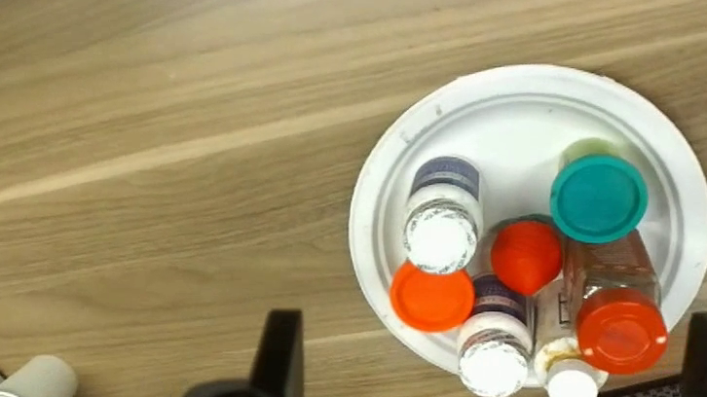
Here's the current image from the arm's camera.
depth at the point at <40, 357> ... 57.8cm
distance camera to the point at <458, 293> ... 42.2cm
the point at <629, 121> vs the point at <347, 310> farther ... the point at <347, 310>
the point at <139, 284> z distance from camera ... 53.1cm
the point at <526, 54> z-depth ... 42.0cm
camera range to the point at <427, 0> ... 42.0cm
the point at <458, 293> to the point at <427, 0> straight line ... 17.2cm
